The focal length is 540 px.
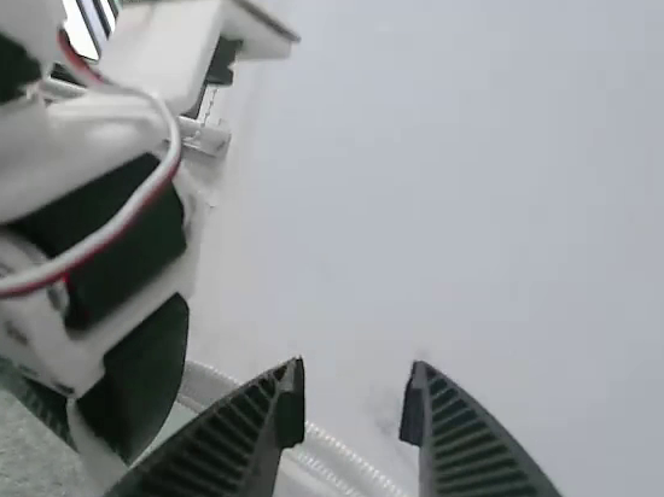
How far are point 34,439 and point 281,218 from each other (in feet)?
1.04

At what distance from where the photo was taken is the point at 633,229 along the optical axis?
0.42 m

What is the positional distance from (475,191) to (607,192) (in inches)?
4.35

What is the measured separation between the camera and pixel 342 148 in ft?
1.91

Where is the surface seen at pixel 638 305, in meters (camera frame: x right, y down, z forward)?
(0.236, 0.044, 0.414)

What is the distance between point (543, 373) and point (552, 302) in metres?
0.06

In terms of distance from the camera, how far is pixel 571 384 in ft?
1.44

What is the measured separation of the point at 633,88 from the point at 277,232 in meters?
0.37

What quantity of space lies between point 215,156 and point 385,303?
11.61 inches

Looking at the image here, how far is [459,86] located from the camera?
0.52 m

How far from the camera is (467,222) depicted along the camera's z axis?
50.1 centimetres

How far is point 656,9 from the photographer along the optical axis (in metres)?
0.43

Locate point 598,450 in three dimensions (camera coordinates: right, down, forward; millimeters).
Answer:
(210, 159, 421)

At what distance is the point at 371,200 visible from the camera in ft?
1.83

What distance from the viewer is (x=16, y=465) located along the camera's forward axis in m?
0.40

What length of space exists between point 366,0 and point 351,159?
0.17m

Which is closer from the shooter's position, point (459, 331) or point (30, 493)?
point (30, 493)

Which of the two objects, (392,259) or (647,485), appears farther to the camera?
(392,259)

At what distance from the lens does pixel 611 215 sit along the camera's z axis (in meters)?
0.44

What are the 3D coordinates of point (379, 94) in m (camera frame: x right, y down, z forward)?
(0.049, -0.158, 0.563)

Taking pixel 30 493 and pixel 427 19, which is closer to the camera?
pixel 30 493
